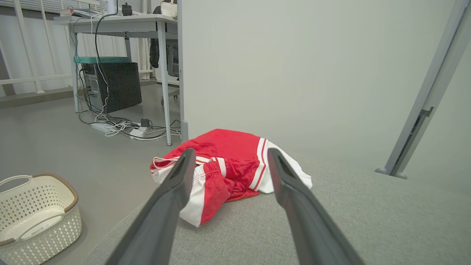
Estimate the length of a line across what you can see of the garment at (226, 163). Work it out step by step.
Actual span ≈ 13.9 cm
Edge pixels: (215, 129), (239, 199)
Apparent span = sqrt((239 - 215)^2 + (199 - 129)^2) = 74 px
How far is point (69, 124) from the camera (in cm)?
140.5
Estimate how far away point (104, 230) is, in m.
0.64
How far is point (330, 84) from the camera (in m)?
0.66
